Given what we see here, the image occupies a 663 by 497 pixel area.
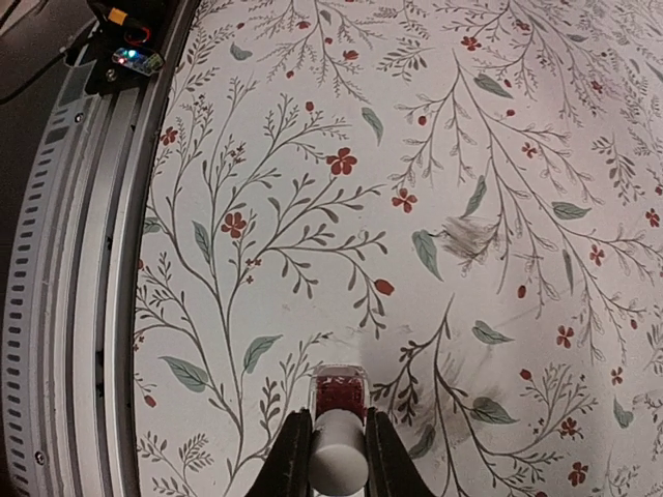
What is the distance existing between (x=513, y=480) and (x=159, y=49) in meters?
0.42

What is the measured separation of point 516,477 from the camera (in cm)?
15.8

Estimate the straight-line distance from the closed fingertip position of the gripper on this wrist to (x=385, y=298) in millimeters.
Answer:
106

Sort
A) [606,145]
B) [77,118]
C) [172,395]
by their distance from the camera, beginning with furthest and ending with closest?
[77,118] > [606,145] > [172,395]

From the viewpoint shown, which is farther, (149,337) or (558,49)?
(558,49)

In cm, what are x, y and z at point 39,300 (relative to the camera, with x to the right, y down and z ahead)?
(-21.8, 4.0, 19.8)

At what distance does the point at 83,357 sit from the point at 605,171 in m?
0.40

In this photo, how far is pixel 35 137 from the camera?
0.794ft

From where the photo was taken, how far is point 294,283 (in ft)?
0.65

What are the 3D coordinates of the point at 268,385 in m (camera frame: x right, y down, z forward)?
(-0.035, 0.076, 0.181)

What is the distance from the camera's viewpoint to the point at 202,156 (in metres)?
0.22

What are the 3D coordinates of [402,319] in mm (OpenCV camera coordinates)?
(38, 40, 189)

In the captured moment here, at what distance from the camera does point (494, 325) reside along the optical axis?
0.18 m

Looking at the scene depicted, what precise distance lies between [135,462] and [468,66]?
36.8 centimetres

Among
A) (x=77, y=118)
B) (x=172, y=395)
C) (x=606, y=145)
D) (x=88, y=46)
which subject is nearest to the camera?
(x=172, y=395)

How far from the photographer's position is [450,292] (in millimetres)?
192

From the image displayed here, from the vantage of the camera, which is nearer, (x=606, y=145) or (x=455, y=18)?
(x=606, y=145)

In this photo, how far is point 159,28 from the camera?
0.830 feet

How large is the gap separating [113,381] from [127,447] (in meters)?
0.04

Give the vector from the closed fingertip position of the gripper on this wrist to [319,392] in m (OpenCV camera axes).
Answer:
(-0.006, -0.006, 0.013)

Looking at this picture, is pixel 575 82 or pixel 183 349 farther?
pixel 575 82

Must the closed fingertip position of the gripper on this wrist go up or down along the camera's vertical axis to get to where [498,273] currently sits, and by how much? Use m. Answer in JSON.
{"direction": "up", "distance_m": 0.036}

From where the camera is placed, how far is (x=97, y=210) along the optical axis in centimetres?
21.6

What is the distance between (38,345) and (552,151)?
1.312 feet

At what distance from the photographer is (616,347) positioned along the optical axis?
0.573 ft

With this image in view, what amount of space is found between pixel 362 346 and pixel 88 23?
0.45 metres

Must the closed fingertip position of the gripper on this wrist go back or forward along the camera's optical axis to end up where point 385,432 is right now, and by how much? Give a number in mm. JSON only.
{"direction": "back", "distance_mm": 17}
